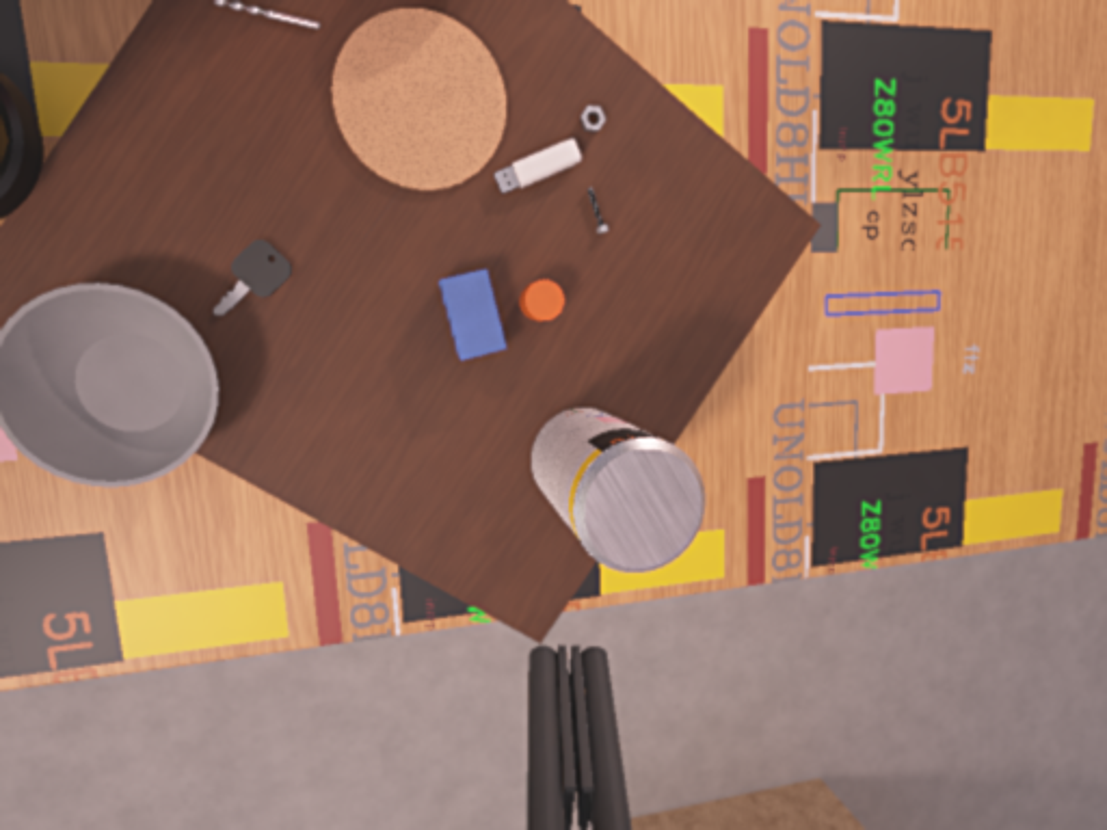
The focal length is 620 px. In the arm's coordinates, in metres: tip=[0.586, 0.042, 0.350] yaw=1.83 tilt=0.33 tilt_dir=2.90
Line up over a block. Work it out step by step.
Block: at (472, 314)
Going straight down, the gripper lands at: (467, 434)
Gap right in the picture ≈ 0.000 m
Gap up in the picture ≈ 0.074 m
Picture right, in the arm's axes = (cos(yaw), sin(yaw)) = (cos(1.83), sin(1.83)) = (-0.256, 0.967)
Picture up, in the arm's axes = (-sin(yaw), cos(yaw)) = (-0.967, -0.256)
Move = gap right * picture right + gap up * picture up = 0.000 * (-0.256, 0.967) + 0.074 * (-0.967, -0.256) = (-0.072, -0.019) m
Goal = tip + move = (0.586, 0.042) + (-0.072, -0.019) = (0.514, 0.023) m
Length of the move = sqrt((-0.072)^2 + (-0.019)^2) = 0.074 m
Already lined up (within 0.02 m)? 0.074 >= 0.02, so no
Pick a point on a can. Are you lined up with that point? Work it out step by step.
Can: at (619, 489)
Going straight down, the gripper lands at: (467, 434)
Gap right in the picture ≈ 0.062 m
Gap up in the picture ≈ -0.005 m
Picture right, in the arm's axes = (cos(yaw), sin(yaw)) = (cos(1.83), sin(1.83)) = (-0.256, 0.967)
Picture up, in the arm's axes = (-sin(yaw), cos(yaw)) = (-0.967, -0.256)
Move = gap right * picture right + gap up * picture up = 0.062 * (-0.256, 0.967) + (-0.005) * (-0.967, -0.256) = (-0.011, 0.061) m
Goal = tip + move = (0.586, 0.042) + (-0.011, 0.061) = (0.575, 0.103) m
Length of the move = sqrt((-0.011)^2 + 0.061^2) = 0.062 m
Lined up (within 0.02 m)? 0.062 >= 0.02, so no
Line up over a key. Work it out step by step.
Key: at (256, 273)
Going straight down, the gripper lands at: (467, 434)
Gap right in the picture ≈ -0.120 m
Gap up in the picture ≈ 0.092 m
Picture right, in the arm's axes = (cos(yaw), sin(yaw)) = (cos(1.83), sin(1.83)) = (-0.256, 0.967)
Picture up, in the arm's axes = (-sin(yaw), cos(yaw)) = (-0.967, -0.256)
Move = gap right * picture right + gap up * picture up = -0.120 * (-0.256, 0.967) + 0.092 * (-0.967, -0.256) = (-0.058, -0.140) m
Goal = tip + move = (0.586, 0.042) + (-0.058, -0.140) = (0.528, -0.098) m
Length of the move = sqrt((-0.058)^2 + (-0.140)^2) = 0.152 m
Already lined up (within 0.02 m)? 0.152 >= 0.02, so no
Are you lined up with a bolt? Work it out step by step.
Bolt: at (593, 202)
Going straight down, the gripper lands at: (467, 434)
Gap right in the picture ≈ 0.074 m
Gap up in the picture ≈ 0.147 m
Picture right, in the arm's axes = (cos(yaw), sin(yaw)) = (cos(1.83), sin(1.83)) = (-0.256, 0.967)
Picture up, in the arm's axes = (-sin(yaw), cos(yaw)) = (-0.967, -0.256)
Move = gap right * picture right + gap up * picture up = 0.074 * (-0.256, 0.967) + 0.147 * (-0.967, -0.256) = (-0.161, 0.034) m
Goal = tip + move = (0.586, 0.042) + (-0.161, 0.034) = (0.425, 0.076) m
Length of the move = sqrt((-0.161)^2 + 0.034^2) = 0.165 m
Lined up (within 0.02 m)? 0.165 >= 0.02, so no
